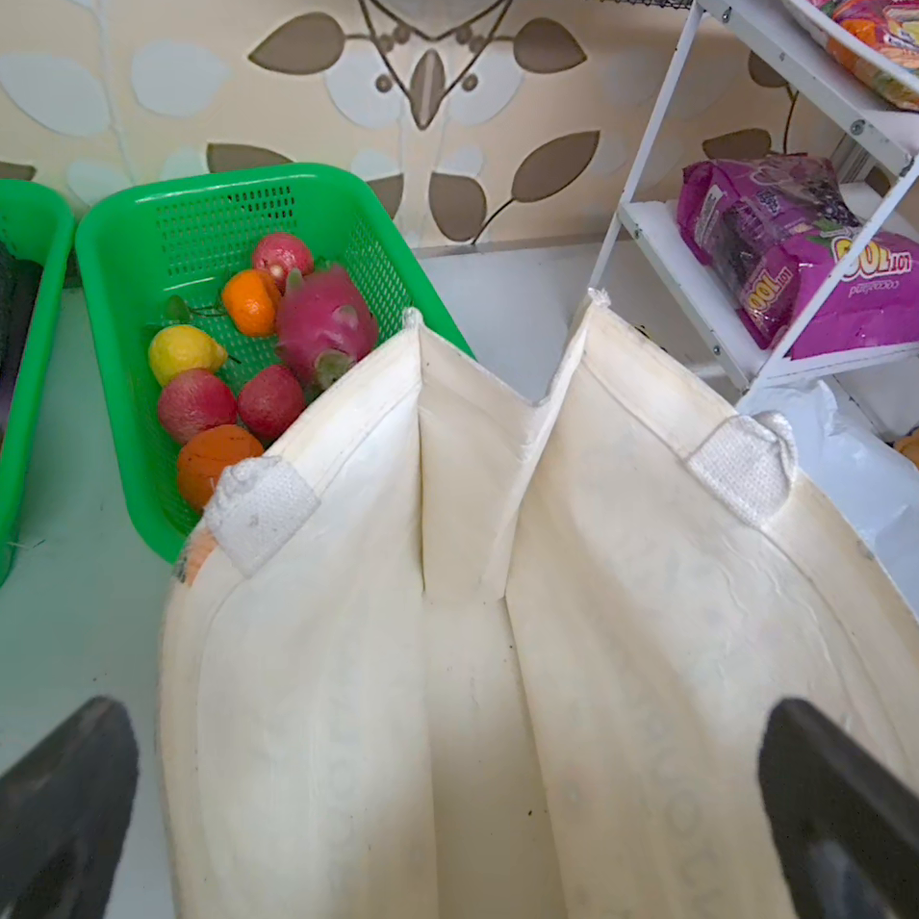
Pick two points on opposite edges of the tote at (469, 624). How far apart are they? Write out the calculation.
Actual span ~ 26.7 cm
Opposite edges: (164, 629), (914, 618)
Span in pixels = sqrt((914 - 164)**2 + (629 - 618)**2) = 750 px
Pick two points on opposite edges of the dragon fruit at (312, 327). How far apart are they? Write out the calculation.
Actual span ~ 8.4 cm
Opposite edges: (279, 356), (358, 289)
Span in pixels = sqrt((358 - 279)**2 + (356 - 289)**2) = 104 px
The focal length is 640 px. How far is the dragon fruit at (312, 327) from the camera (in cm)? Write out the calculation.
Depth = focal length * actual span / span in pixels = 640 * 8.4 / 104 = 51.7 cm
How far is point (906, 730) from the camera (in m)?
0.229
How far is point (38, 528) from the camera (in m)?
0.483
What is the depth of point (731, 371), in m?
0.475
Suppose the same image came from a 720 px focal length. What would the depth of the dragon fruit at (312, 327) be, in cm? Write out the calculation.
Depth = focal length * actual span / span in pixels = 720 * 8.4 / 104 = 58.2 cm
